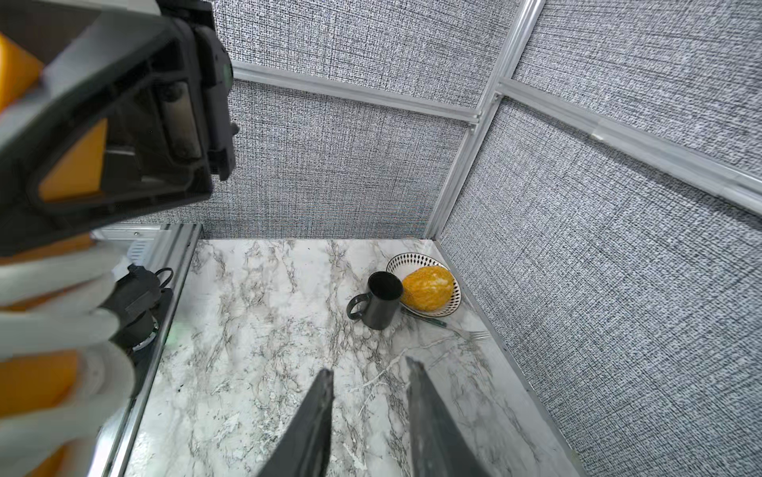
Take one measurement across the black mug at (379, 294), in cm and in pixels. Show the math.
True span ≈ 12.0 cm
Edge pixels: (364, 322), (391, 273)
Apparent span = √((391 − 364)² + (322 − 273)²) = 56 px
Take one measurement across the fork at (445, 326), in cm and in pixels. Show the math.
True span ≈ 18.7 cm
Edge pixels: (414, 317), (487, 338)
Apparent span = √((487 − 414)² + (338 − 317)²) = 76 px
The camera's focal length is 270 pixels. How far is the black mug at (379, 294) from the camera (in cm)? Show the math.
Depth = focal length × true span ÷ apparent span = 270 × 12.0 ÷ 56 = 57.9 cm
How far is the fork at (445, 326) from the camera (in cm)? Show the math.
Depth = focal length × true span ÷ apparent span = 270 × 18.7 ÷ 76 = 66.4 cm
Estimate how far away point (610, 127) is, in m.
0.445
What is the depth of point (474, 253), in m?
0.816
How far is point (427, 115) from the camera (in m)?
0.722
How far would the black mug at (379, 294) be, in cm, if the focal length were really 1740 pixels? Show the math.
Depth = focal length × true span ÷ apparent span = 1740 × 12.0 ÷ 56 = 372.9 cm
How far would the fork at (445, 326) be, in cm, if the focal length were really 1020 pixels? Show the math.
Depth = focal length × true span ÷ apparent span = 1020 × 18.7 ÷ 76 = 251.0 cm
